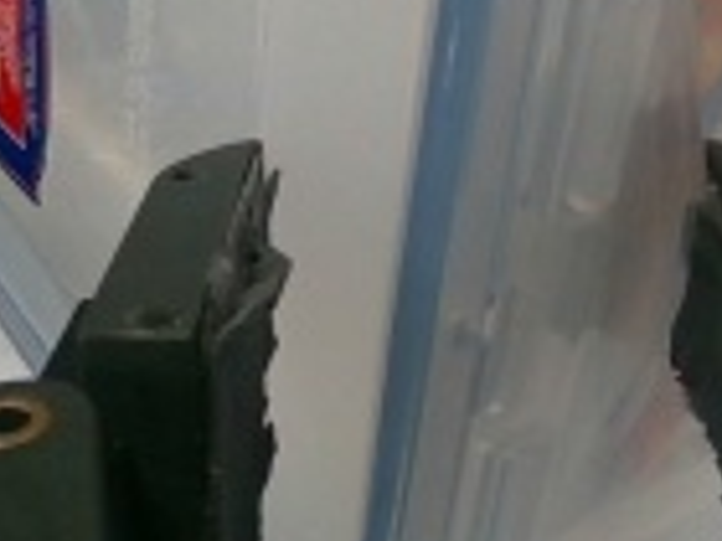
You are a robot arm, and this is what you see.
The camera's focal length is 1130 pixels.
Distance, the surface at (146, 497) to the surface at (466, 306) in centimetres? Around 3.2 cm.
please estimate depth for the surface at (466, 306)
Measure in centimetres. Around 9.5 cm.
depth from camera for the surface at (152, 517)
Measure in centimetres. Around 7.6 cm.
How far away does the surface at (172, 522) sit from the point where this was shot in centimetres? Around 7.6 cm.
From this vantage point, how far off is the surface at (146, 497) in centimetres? Around 7.6 cm.
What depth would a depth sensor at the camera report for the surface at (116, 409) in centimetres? Around 7.4 cm.
